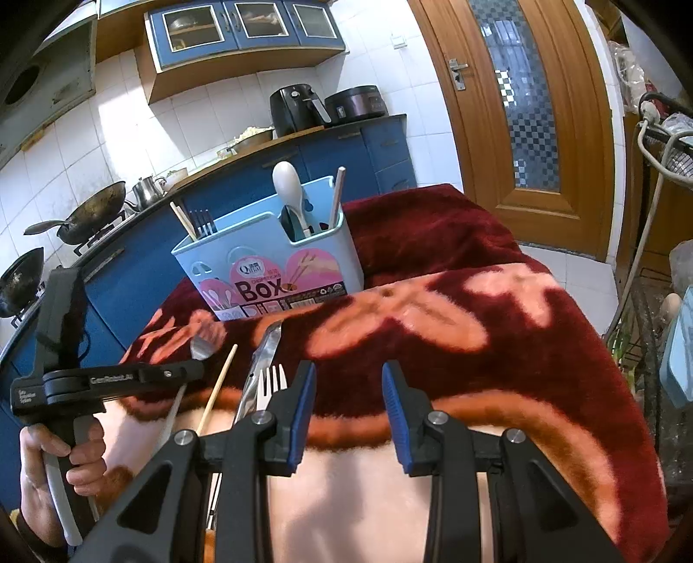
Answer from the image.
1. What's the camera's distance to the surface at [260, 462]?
About 6.2 cm.
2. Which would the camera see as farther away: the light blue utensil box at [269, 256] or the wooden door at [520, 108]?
The wooden door.
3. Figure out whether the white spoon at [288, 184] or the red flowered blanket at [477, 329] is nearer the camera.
The red flowered blanket.
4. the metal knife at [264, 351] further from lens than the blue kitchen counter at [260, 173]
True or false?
False.
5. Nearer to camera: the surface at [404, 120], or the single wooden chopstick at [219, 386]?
The single wooden chopstick at [219, 386].
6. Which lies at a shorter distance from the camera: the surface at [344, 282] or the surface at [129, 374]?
The surface at [129, 374].
